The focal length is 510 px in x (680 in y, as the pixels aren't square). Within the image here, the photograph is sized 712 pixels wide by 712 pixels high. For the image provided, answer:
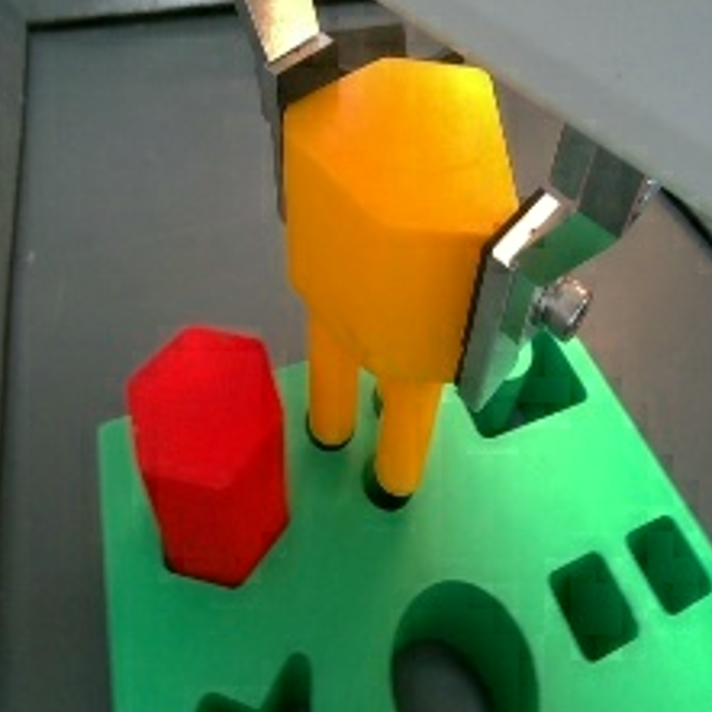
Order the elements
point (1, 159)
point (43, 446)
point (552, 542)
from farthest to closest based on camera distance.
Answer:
point (1, 159)
point (43, 446)
point (552, 542)

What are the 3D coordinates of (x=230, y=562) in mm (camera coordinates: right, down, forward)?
(-44, 54, 173)

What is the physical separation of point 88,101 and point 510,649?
1.450 feet

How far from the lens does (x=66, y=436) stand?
0.860 ft

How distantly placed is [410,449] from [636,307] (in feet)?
0.824

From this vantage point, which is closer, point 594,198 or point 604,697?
point 594,198

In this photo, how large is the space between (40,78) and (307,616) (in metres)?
0.438

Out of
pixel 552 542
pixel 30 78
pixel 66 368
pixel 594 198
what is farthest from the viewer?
pixel 30 78

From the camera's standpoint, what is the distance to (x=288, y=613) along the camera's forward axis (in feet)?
0.584

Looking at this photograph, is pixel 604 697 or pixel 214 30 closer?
pixel 604 697

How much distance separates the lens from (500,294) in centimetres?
12.1

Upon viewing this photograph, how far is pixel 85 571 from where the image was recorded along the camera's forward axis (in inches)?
8.97

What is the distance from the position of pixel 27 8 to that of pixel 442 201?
0.508 meters

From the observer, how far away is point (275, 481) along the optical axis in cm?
17.4

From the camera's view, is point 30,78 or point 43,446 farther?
point 30,78

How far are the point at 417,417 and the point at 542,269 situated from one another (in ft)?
0.253

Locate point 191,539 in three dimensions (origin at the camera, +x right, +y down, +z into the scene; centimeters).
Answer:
(-5.5, 4.6, 16.8)

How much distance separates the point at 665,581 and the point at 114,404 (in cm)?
28.1

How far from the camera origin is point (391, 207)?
0.128 meters

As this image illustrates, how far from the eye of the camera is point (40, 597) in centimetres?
22.0

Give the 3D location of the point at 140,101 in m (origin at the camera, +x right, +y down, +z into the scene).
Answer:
(-0.184, -0.162, 0.432)

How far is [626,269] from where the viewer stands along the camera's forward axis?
0.375 meters

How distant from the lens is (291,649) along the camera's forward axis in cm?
17.2
